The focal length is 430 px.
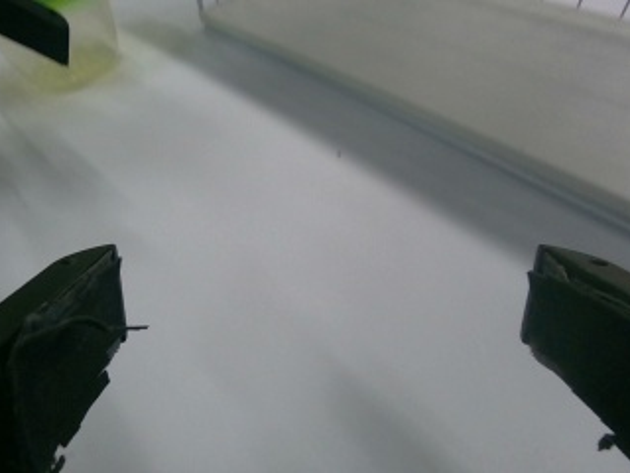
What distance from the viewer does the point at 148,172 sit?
246 mm

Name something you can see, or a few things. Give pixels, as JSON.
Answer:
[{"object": "green bowl", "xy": [69, 48]}]

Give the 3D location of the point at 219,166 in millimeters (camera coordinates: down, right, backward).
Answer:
(-41, -56, -245)

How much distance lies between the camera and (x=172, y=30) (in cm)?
35.7

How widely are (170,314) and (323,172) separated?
110mm

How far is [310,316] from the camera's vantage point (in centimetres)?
18.1

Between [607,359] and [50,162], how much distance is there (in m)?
0.290

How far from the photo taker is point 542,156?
0.207 m

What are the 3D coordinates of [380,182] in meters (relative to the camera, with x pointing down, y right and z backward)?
(-0.028, 0.034, -0.227)

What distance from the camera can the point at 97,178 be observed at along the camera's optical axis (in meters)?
0.245

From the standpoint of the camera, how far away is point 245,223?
0.709 ft

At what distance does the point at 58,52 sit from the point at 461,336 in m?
0.230

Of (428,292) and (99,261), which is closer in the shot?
(99,261)

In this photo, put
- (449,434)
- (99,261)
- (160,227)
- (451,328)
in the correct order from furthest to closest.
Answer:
(160,227) → (451,328) → (449,434) → (99,261)

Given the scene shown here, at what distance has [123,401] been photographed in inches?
6.37

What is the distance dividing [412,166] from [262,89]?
0.403 ft

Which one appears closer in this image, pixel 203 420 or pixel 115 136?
pixel 203 420

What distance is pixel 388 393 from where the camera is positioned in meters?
0.159
